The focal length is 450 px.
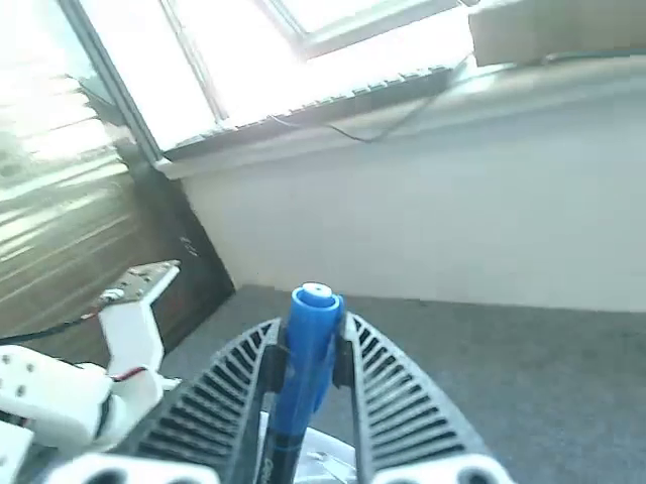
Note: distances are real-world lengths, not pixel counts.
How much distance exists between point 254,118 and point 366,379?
1.736 feet

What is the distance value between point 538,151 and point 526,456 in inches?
10.89

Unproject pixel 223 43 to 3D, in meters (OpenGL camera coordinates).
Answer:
(-0.215, 0.384, -0.883)

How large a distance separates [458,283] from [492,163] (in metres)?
0.174

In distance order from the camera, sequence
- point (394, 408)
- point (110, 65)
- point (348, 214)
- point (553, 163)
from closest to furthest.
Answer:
point (394, 408)
point (553, 163)
point (348, 214)
point (110, 65)

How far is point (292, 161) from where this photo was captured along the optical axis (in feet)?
2.005

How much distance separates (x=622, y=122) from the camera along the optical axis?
389 millimetres

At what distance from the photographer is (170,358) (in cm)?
73.0

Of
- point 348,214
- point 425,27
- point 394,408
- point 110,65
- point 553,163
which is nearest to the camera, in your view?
point 394,408

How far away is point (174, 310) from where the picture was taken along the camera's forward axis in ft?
2.596

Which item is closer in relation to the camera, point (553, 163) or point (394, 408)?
point (394, 408)

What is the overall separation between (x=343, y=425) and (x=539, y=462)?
19.3cm

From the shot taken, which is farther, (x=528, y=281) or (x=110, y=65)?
(x=110, y=65)

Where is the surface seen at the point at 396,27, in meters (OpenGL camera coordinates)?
(0.114, 0.400, -0.850)

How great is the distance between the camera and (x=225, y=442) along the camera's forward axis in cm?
8.4

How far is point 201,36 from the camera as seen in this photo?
847 mm

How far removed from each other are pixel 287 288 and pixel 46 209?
1.252 feet

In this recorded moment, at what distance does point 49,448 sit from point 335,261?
1.627ft

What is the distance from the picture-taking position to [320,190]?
61.3 cm

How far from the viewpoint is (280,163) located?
623 millimetres

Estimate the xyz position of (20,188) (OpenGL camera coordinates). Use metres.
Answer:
(-0.451, 0.078, -0.654)

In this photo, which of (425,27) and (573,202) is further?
(425,27)

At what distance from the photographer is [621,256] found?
1.512 ft
